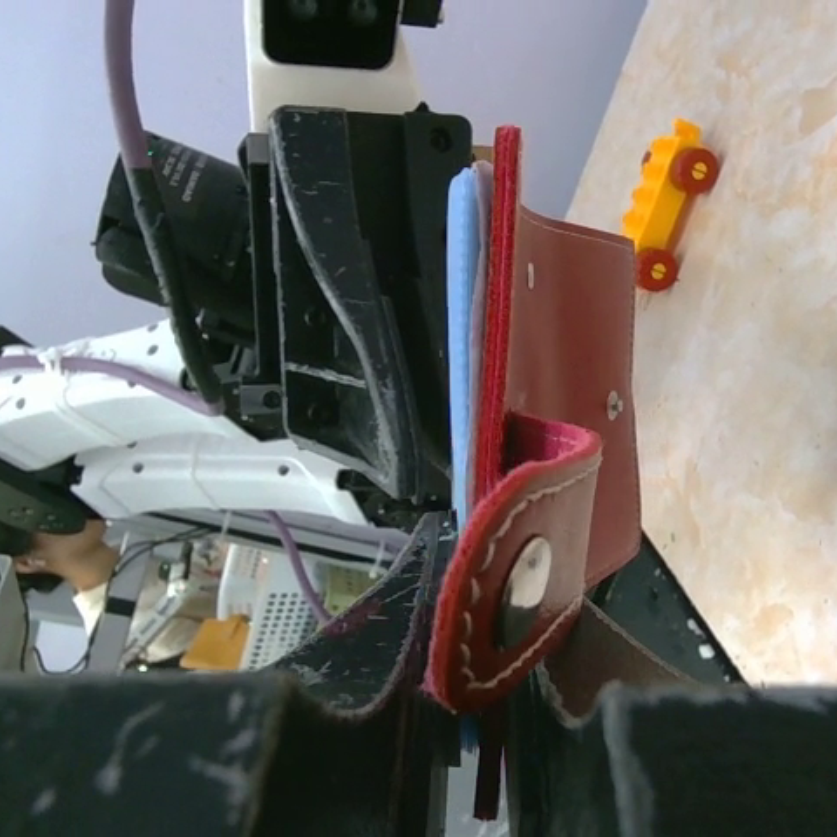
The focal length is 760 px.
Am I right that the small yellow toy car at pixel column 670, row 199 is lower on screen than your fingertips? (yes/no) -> No
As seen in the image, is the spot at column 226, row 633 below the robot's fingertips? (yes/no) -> Yes
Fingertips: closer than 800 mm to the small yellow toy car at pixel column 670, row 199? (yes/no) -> Yes
